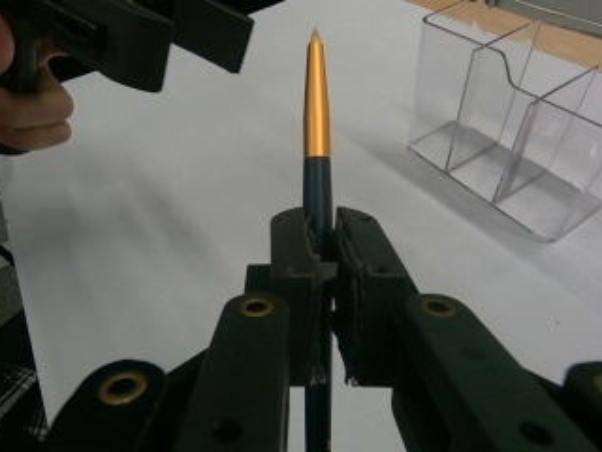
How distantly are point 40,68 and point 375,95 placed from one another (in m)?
0.277

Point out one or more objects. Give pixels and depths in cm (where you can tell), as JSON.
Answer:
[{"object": "organiser", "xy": [533, 121], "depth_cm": 22.4}, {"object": "pen", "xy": [316, 104]}]

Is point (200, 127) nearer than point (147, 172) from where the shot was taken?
No

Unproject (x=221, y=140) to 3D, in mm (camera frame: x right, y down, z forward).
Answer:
(-71, -76, 361)

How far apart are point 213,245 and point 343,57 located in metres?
0.268

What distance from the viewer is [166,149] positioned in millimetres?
358

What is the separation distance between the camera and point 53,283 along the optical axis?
27.3cm

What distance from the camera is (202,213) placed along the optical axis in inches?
11.99

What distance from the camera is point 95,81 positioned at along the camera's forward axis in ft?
1.464

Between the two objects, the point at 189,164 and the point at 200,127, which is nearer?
the point at 189,164

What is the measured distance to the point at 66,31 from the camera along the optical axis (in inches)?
4.97

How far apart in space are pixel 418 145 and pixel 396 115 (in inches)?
2.17

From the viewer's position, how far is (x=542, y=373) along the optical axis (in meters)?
0.211

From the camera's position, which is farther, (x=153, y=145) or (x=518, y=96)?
(x=153, y=145)

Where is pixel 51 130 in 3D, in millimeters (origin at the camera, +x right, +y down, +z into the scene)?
(-140, -54, 222)

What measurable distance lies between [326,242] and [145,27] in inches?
3.36

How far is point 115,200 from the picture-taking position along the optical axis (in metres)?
0.321

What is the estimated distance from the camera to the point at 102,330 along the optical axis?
9.70 inches
